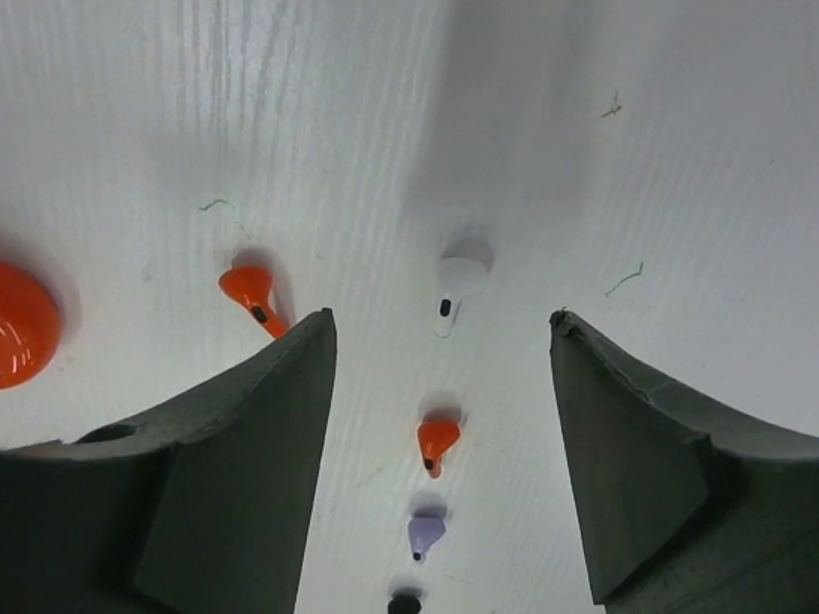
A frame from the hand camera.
[request] Starting from the middle of the photo, should the arm slide left or right to touch the red disc?
[reply] Left.
[request] Would shifting the red disc to the left, in the camera's view, reduce its clearance from the lavender earbud @ [424, 535]?
[reply] No.
[request] Suppose the image is a map with north at the top. Is the red disc north of the lavender earbud @ [424, 535]?
[reply] Yes.
